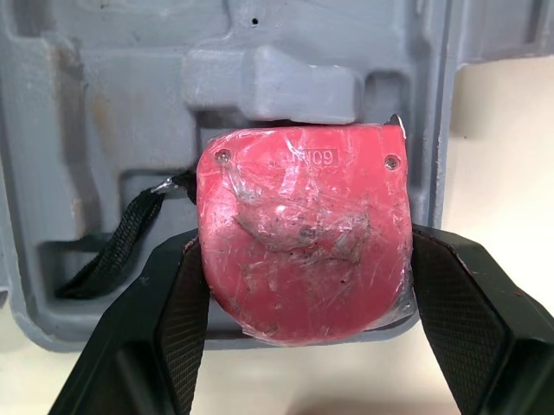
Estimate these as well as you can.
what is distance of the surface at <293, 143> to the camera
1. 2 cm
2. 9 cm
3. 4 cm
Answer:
2.
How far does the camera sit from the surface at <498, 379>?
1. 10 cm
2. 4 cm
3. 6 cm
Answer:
3.
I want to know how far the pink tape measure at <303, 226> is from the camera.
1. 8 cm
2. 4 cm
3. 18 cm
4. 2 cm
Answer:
1.
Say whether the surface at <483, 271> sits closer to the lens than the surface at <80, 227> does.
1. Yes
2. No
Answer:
1.
